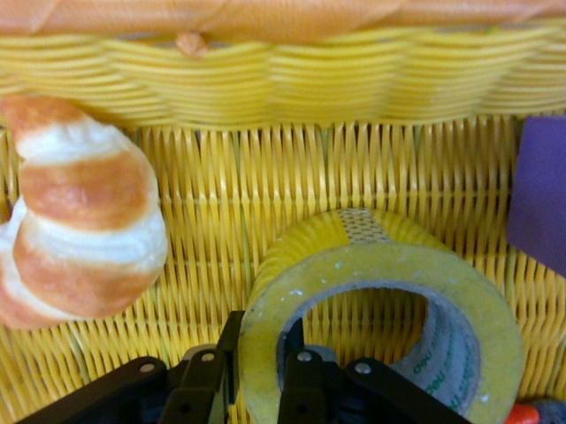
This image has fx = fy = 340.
Q1. I'd like to know which is nearer the camera: point <203, 230> or point <90, 269>.
A1. Point <90, 269>

Q2. Locate the tape and estimate the distance from the camera (metres).
A2. <380, 319>, 0.185m

Q3. how far point <319, 332> from point <234, 148>
[metres]
A3. About 0.108m

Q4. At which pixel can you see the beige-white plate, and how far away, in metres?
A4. No beige-white plate visible

